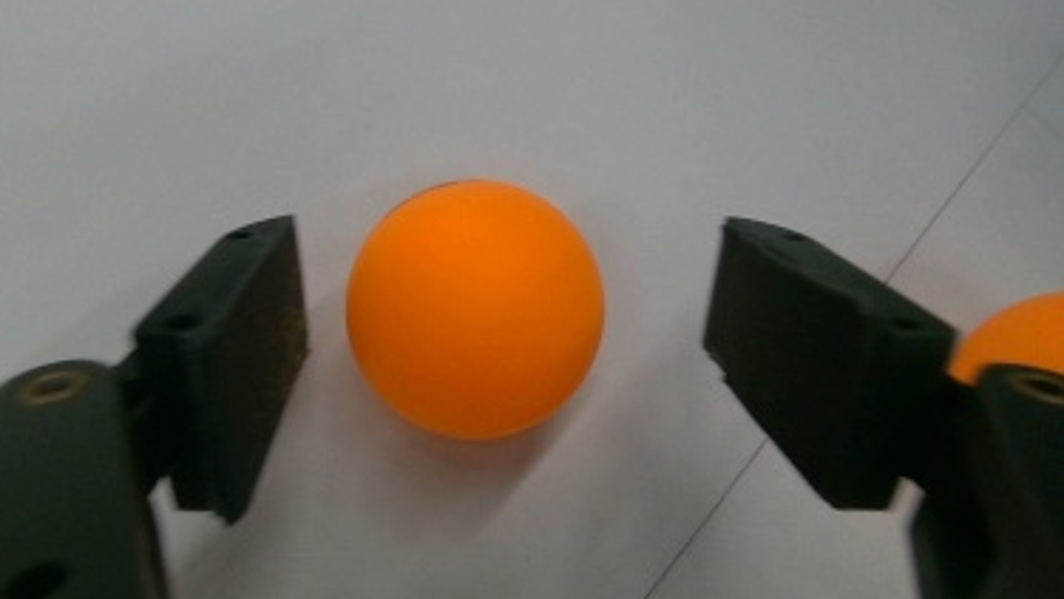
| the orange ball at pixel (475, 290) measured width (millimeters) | 37 |
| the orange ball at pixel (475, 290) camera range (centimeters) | 8.1 |
